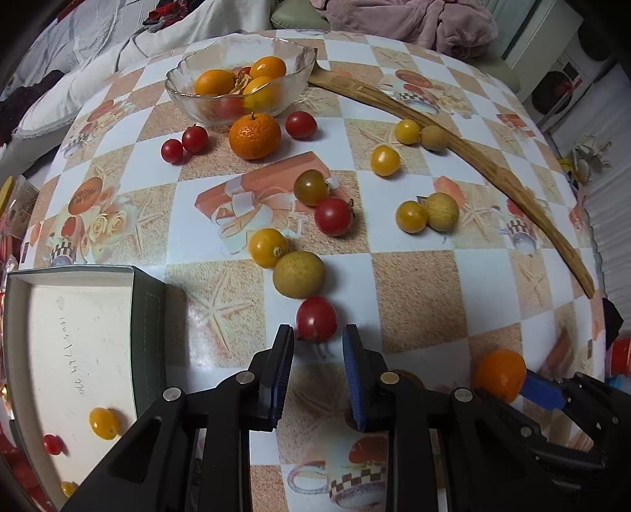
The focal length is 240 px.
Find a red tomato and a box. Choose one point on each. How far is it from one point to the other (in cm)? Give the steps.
Red tomato: at (316, 318), depth ≈ 12.0 cm
Box: at (147, 310), depth ≈ 10.7 cm
Difference across the image ≈ 9.1 cm
Depth difference = 12.0 - 10.7 = 1.3 cm
Distance = √(difference across the image² + depth difference²) = √(9.1² + 1.3²) = 9.2 cm
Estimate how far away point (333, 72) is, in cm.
20.6
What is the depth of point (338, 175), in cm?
16.4
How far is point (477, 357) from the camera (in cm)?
13.7
